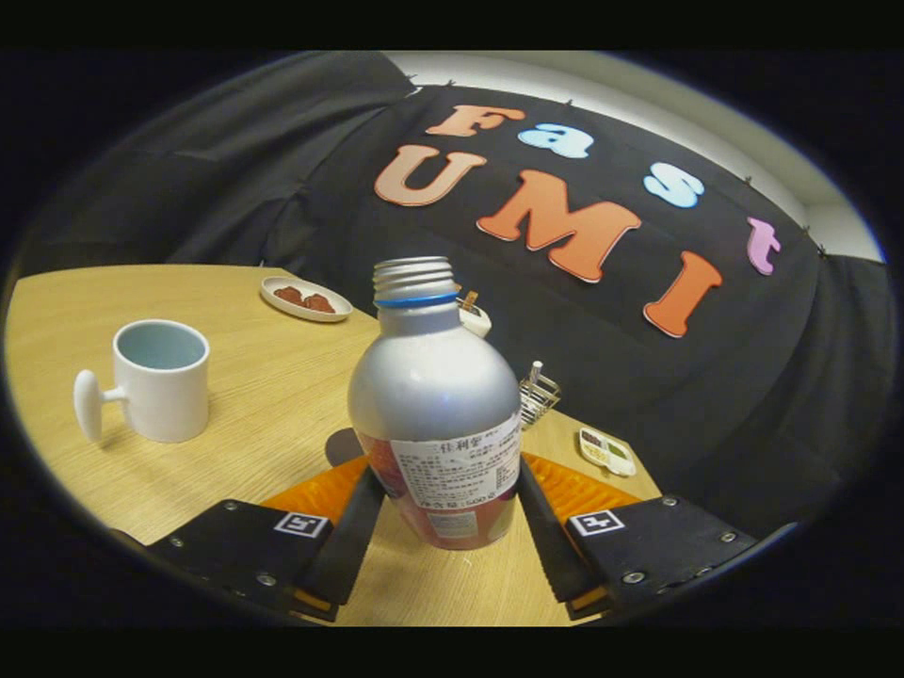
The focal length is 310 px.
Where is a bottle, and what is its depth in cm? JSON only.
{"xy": [435, 396], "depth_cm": 9.2}
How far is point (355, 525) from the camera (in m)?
0.091
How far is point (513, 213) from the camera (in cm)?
73.3
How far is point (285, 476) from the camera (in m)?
0.229
